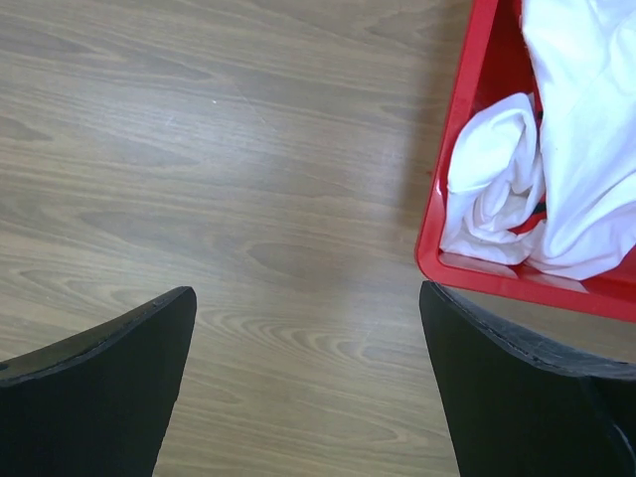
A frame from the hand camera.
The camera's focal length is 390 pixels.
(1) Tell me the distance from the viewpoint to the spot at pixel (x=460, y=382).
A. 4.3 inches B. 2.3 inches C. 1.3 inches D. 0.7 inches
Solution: A
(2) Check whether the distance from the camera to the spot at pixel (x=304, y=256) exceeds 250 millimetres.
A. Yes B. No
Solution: A
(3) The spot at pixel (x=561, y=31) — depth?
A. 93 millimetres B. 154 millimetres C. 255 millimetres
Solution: C
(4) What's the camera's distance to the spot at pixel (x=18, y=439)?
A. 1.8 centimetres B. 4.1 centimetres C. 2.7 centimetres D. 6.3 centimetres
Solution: D
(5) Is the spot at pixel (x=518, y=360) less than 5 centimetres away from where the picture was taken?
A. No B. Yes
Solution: A
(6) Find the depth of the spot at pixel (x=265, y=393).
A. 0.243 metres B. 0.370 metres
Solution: B
